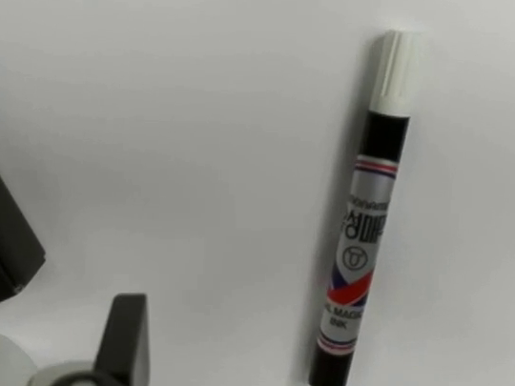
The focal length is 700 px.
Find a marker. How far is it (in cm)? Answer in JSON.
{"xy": [377, 166], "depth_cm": 25.0}
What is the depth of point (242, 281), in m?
0.28
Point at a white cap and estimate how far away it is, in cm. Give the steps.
Pixel: (393, 96)
Endpoints: (389, 116), (406, 32)
Span in the image = √((406 − 389)² + (116 − 32)²) = 86 px
True span ≈ 2.8 cm
Depth = focal length × true span ÷ span in the image = 700 × 2.8 ÷ 86 = 22.8 cm
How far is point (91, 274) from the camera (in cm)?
28.5
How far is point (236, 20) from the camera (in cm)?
24.7
